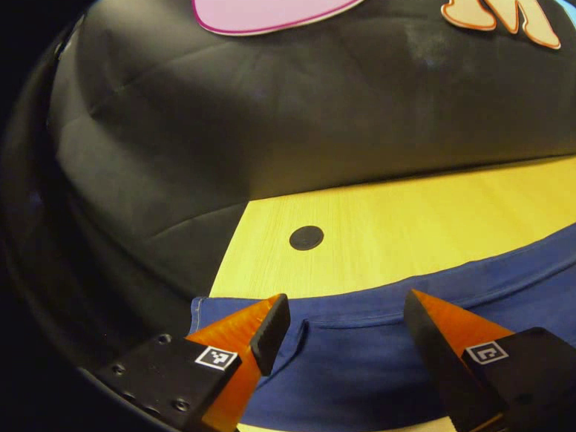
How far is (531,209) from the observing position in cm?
25.5

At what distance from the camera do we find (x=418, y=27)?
0.207 m

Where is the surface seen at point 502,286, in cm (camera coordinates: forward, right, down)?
(17.6, 23.4, 10.0)

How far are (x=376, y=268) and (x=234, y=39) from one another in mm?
450

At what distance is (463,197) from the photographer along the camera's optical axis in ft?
1.156

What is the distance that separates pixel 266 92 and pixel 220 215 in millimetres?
368

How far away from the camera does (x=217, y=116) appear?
1.289ft

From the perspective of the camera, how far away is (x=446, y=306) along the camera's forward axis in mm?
107

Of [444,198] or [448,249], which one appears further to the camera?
[444,198]

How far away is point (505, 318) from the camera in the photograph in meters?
0.148

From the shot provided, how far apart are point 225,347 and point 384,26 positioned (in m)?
0.436

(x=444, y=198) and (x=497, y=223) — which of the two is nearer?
(x=497, y=223)

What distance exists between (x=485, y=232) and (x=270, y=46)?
471 mm

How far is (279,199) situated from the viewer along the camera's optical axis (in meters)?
0.530

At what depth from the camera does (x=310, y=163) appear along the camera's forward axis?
450 millimetres

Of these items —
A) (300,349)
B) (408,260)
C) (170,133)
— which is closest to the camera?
(300,349)

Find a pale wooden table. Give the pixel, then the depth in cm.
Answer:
[433,219], 33.8 cm

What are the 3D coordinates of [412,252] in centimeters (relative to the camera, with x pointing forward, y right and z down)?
(30.1, 17.4, 6.2)
